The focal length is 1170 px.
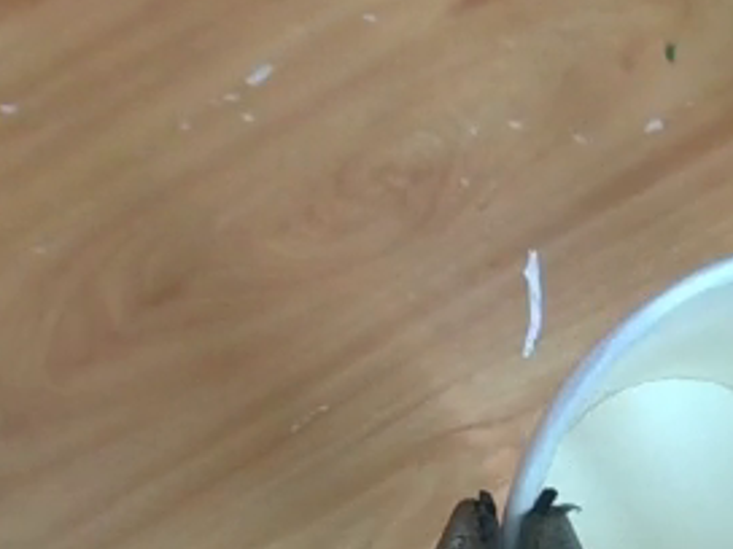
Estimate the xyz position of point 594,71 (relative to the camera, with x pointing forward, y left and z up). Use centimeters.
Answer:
(37.6, -7.4, 6.5)

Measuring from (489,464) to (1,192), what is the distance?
161 millimetres

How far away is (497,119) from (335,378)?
95 mm

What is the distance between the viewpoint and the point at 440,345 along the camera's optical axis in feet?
1.178

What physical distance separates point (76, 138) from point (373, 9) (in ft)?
0.313

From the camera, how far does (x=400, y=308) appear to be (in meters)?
0.358

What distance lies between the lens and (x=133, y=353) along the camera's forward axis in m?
0.345

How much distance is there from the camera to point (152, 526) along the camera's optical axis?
1.118 feet

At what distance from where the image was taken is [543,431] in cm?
13.4

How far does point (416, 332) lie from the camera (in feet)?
1.176

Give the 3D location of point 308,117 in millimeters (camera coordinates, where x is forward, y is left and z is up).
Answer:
(359, 16, 46)

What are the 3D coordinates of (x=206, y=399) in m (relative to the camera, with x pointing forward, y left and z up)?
(0.347, 0.046, -0.037)

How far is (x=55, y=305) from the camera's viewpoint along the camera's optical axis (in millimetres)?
343

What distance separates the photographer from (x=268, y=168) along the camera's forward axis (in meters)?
0.356

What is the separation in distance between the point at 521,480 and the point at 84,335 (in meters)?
0.231

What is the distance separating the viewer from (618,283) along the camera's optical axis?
37.1cm

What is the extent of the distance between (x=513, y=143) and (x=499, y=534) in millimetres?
251

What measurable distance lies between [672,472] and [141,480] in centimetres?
19.5
